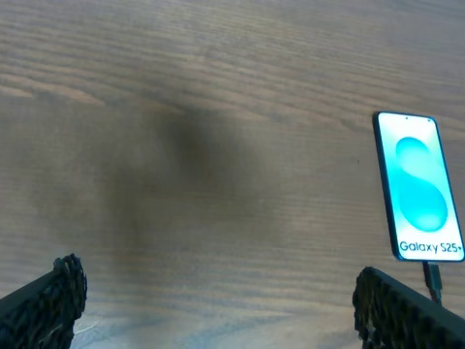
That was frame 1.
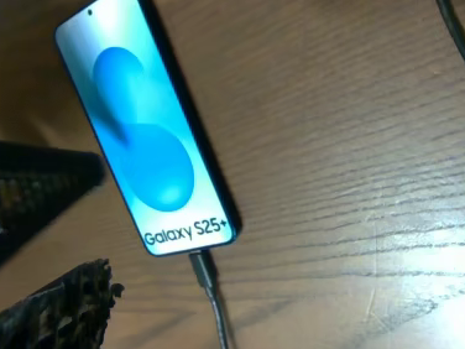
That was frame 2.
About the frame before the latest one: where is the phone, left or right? right
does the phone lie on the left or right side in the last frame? left
